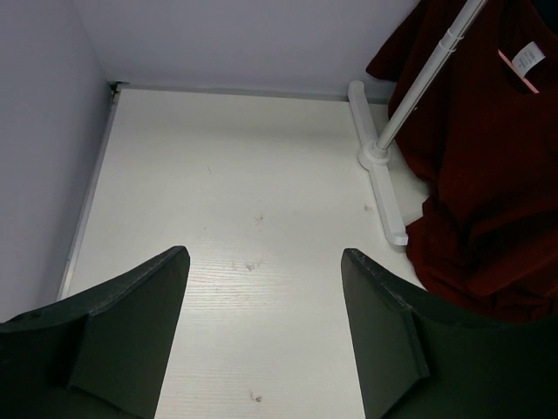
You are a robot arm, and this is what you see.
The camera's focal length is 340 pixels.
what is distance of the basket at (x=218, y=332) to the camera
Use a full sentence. I can't see the basket here.
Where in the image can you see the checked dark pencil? The camera can't see the checked dark pencil from here.
How far does the camera sit from the spot at pixel (x=363, y=377)? Use a full sentence. In camera coordinates, the spot at pixel (x=363, y=377) has a depth of 0.115 metres.
Estimate depth: the spot at pixel (x=509, y=279). Use a full sentence. Seen from the camera, the spot at pixel (x=509, y=279) lies at a depth of 0.492 metres.
Do you have the t-shirt in sight? Yes
